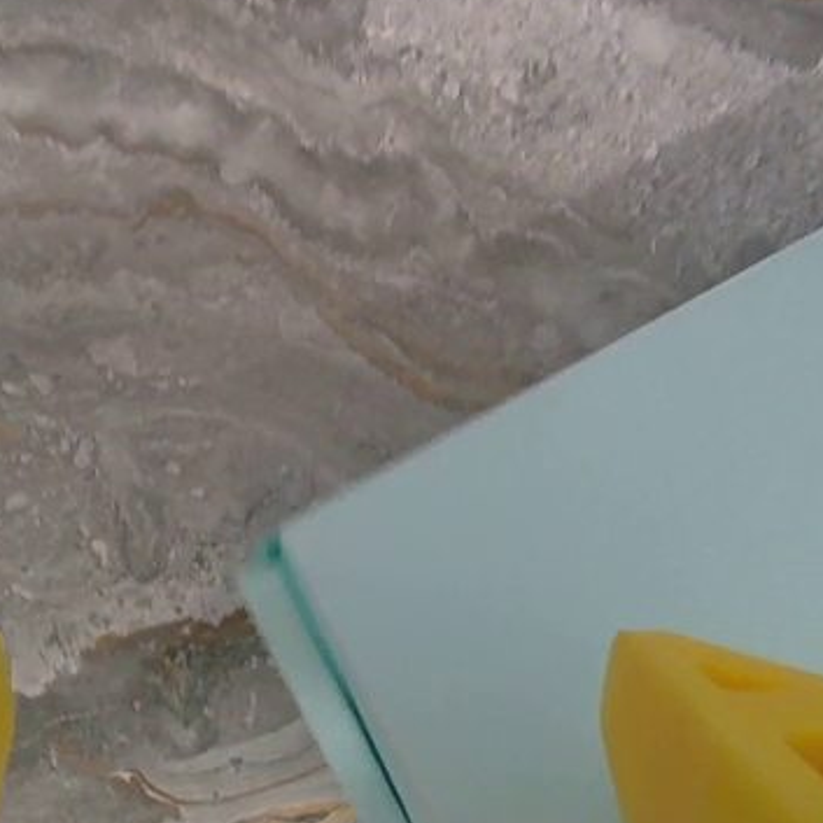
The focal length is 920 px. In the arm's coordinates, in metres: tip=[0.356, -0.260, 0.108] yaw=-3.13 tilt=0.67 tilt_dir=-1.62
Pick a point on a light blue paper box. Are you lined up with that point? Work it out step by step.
Light blue paper box: at (782, 476)
Where the gripper would land if lowered vertically: (287, 617)
Error right in the picture ~ 0.074 m
Error up in the picture ~ 0.023 m
Picture right, in the arm's axes = (cos(yaw), sin(yaw)) = (cos(-3.13), sin(-3.13)) = (-1.000, -0.012)
Picture up, in the arm's axes = (-sin(yaw), cos(yaw)) = (0.012, -1.000)
Move = error right * picture right + error up * picture up = 0.074 * (-1.000, -0.012) + 0.023 * (0.012, -1.000) = (-0.074, -0.024) m
New position = tip + move = (0.356, -0.260) + (-0.074, -0.024) = (0.282, -0.284) m
Length of the move = sqrt((-0.074)**2 + (-0.024)**2) = 0.078 m
Lined up (within 0.02 m)? 0.078 >= 0.02, so no
